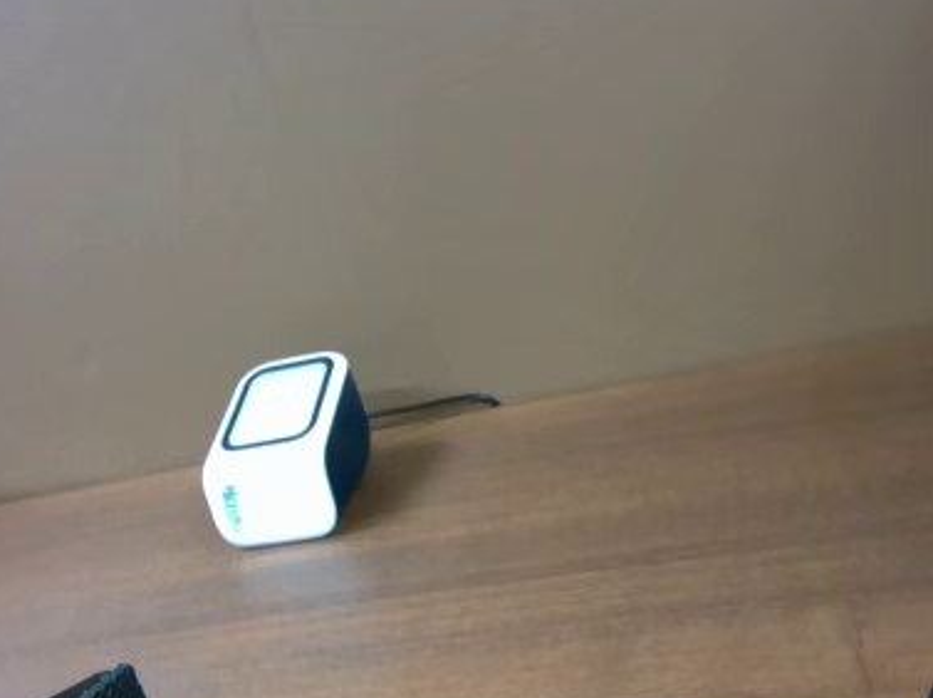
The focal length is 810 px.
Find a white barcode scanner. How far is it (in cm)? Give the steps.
Pixel: (288, 454)
Endpoints: (207, 463), (368, 436)
Size in pixels = sqrt((368 - 207)**2 + (463 - 436)**2) = 163 px
Actual size ~ 11.1 cm
Distance = focal length * actual size / size in pixels = 810 * 11.1 / 163 = 55.2 cm
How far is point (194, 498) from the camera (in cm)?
63.0
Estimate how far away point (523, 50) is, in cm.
52.7
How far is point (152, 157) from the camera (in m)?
0.579
